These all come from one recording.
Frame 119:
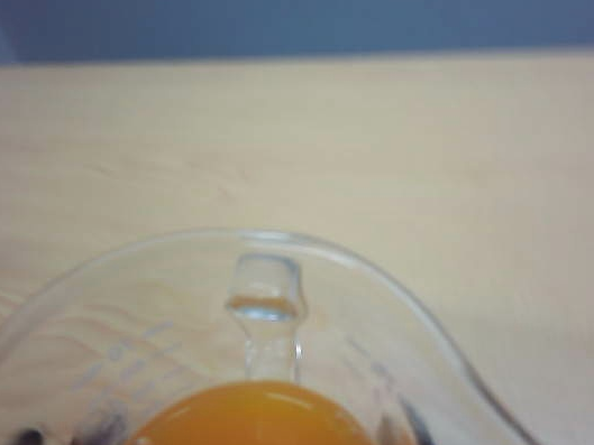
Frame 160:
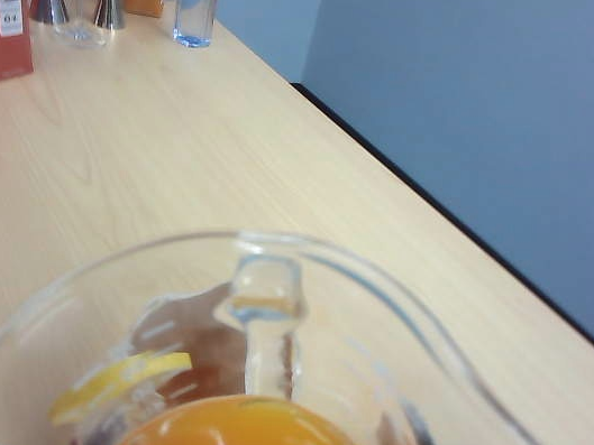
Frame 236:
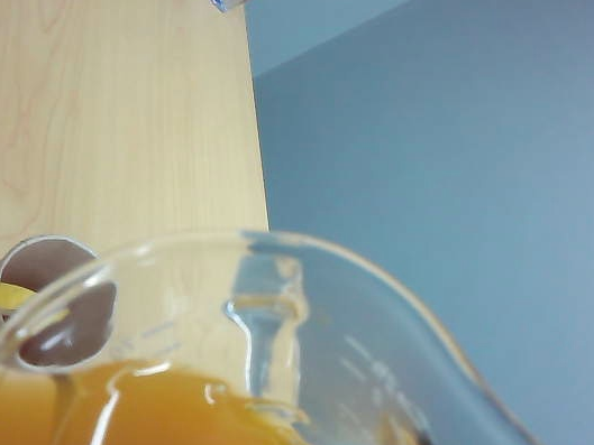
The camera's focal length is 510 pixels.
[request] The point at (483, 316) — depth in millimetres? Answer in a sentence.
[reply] From the lens, the point at (483, 316) is about 1438 millimeters away.
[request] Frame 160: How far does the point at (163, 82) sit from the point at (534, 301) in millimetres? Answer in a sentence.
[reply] Going straight from the point at (534, 301) to the point at (163, 82) covers 549 millimeters.
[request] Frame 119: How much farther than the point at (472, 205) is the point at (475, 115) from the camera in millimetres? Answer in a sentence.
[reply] Along the optical axis, the point at (475, 115) is offset behind the point at (472, 205) by 67 millimeters.
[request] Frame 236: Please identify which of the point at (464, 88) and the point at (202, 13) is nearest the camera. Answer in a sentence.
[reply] Looking at the point at (464, 88) and the point at (202, 13), what sits nearer the lens is the point at (202, 13).
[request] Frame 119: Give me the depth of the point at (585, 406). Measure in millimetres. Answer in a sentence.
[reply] The camera's distance to the point at (585, 406) comes out to 186 millimeters.
